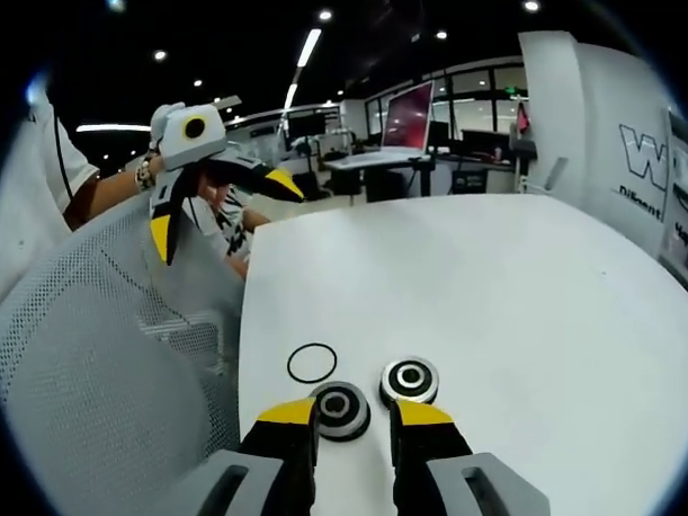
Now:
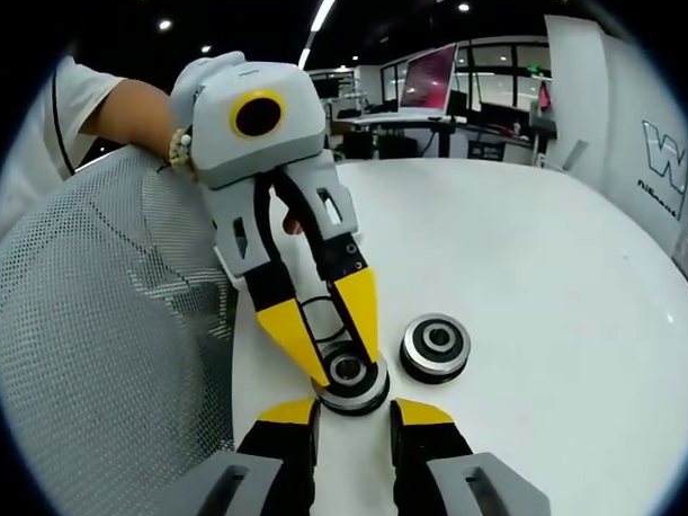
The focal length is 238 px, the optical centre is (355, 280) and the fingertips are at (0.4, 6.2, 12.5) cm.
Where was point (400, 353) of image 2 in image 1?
[379, 391]
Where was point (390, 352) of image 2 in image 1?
[371, 391]
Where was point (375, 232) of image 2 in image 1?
[357, 280]
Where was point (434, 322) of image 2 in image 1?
[406, 363]
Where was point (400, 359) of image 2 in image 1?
[379, 396]
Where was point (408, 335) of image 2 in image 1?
[385, 375]
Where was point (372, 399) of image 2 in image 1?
[357, 427]
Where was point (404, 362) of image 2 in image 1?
[383, 398]
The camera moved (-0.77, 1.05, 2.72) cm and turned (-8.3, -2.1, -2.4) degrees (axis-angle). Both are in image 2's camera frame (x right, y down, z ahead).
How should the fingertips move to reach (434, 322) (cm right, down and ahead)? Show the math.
Same point in image 1: (406, 363)
Lens distortion: small
Without the rotation = (406, 363) rotated by (8.3, 2.1, 2.4) degrees = (410, 329)
Disparity in x = 410 - 434 = -24 px
Pixels from centre = 410 - 355 = 55 px
Depth = (focal length * move right - pixels from centre * move ahead) / disparity = (238 * (-0.77) - 55 * 2.72) / (-24) = (-183.26 - 149.6) / (-24) = -332.86 / (-24) = 13.9 cm
Right of the camera ≈ 4.8 cm
Down from the camera ≈ 2.6 cm
From the fingertips = (right, down, depth) - fingertips = (4.8, 2.6, 13.9) - (0.4, 6.2, 12.5) = (4.4, -3.6, 1.4) cm
Between the fingers? no
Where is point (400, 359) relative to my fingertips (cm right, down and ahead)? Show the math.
Same point in image 1: (379, 396)
Lens distortion: small
Without the rotation = (379, 396) rotated by (8.3, 2.1, 2.4) degrees = (382, 357)
Disparity in x = 382 - 400 = -18 px
Pixels from centre = 382 - 355 = 27 px
Depth = (focal length * move right - pixels from centre * move ahead) / disparity = (238 * (-0.77) - 27 * 2.72) / (-18) = (-183.26 - 73.44) / (-18) = -256.7 / (-18) = 14.3 cm
Right of the camera ≈ 2.8 cm
Down from the camera ≈ 5.0 cm
From the fingertips = (right, down, depth) - fingertips = (2.8, 5.0, 14.3) - (0.4, 6.2, 12.5) = (2.4, -1.2, 1.8) cm
Between the fingers? no
